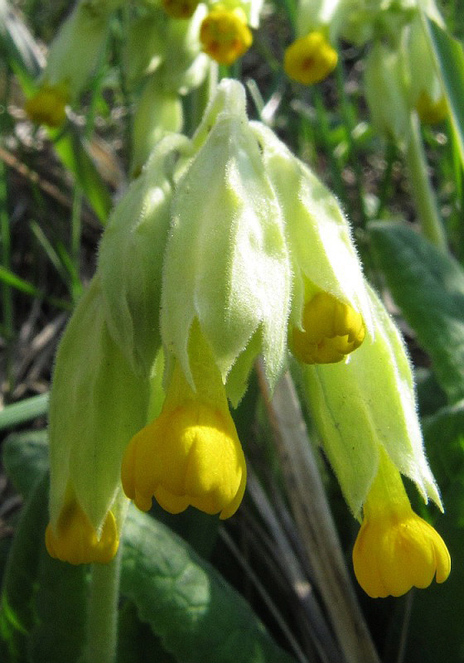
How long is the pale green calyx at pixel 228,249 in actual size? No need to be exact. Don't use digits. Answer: Two centimetres
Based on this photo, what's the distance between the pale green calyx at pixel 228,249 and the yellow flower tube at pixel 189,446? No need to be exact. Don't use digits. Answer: One centimetre
